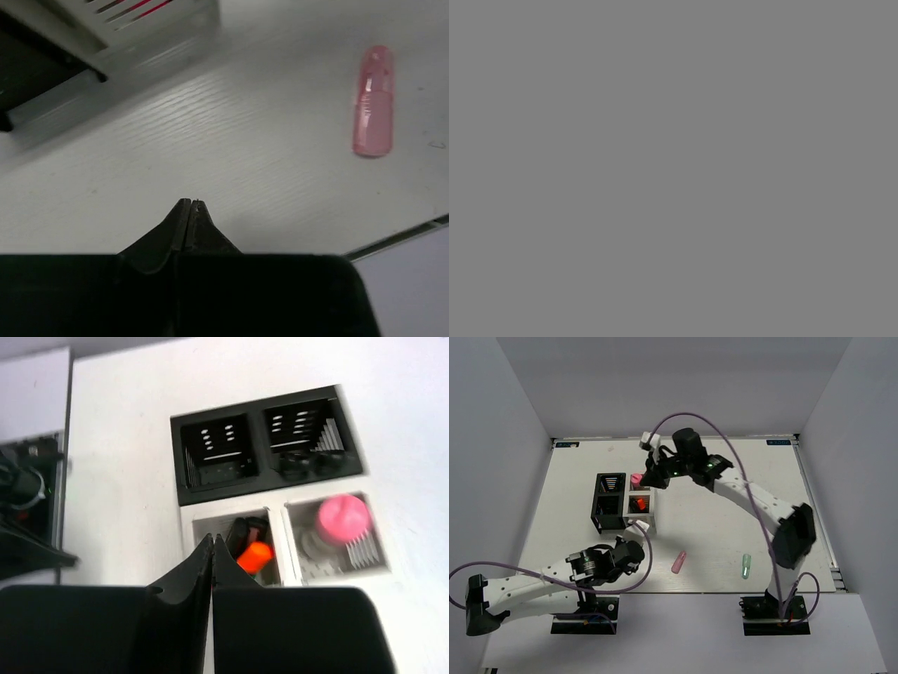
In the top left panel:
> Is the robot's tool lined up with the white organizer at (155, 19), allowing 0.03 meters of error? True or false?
False.
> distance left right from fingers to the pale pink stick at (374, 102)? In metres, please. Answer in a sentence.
Relative to the jaws, the side-to-side position of the pale pink stick at (374, 102) is 0.137 meters to the right.
